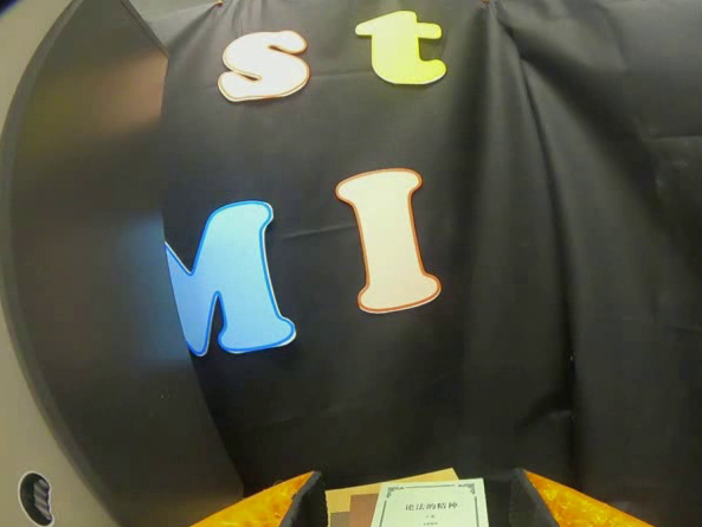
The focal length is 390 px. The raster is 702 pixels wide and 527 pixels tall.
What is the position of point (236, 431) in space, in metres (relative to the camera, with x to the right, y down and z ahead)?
(-0.245, 0.366, 0.667)

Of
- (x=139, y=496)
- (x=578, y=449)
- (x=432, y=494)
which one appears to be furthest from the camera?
(x=578, y=449)

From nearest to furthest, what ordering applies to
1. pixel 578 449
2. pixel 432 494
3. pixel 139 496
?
pixel 139 496
pixel 432 494
pixel 578 449

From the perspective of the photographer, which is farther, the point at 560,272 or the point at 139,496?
the point at 560,272

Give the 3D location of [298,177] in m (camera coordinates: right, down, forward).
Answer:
(-0.100, -0.184, 0.692)

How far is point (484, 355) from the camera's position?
2.298 feet

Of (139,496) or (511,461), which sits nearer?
(139,496)

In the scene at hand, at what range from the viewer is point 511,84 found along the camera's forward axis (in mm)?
685

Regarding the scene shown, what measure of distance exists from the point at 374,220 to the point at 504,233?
25.0cm

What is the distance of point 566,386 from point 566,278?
0.840 ft

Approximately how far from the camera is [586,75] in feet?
1.773

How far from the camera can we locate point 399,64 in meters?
0.722

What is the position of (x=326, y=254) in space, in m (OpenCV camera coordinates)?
(-0.046, -0.020, 0.699)

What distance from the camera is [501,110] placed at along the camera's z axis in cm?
69.1

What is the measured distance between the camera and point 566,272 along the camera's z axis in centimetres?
60.3

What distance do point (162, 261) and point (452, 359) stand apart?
1.874 feet

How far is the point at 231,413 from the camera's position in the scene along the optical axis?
664 millimetres

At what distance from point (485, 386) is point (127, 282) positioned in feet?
2.219

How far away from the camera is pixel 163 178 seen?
25.27 inches

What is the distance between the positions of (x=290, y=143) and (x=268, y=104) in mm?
112

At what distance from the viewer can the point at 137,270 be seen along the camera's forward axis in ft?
1.333

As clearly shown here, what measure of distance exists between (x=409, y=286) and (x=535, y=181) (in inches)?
13.27
